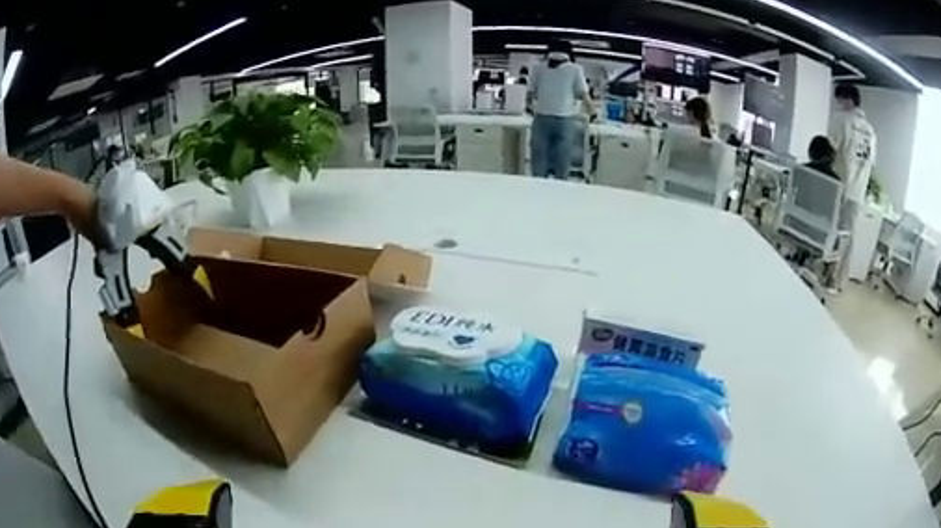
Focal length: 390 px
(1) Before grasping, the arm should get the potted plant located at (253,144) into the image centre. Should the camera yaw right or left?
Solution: Left
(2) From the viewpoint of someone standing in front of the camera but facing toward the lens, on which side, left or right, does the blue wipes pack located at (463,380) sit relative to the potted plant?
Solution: Left
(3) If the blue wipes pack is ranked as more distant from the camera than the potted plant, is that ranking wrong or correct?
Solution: Wrong
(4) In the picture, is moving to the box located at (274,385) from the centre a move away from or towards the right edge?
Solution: Away from
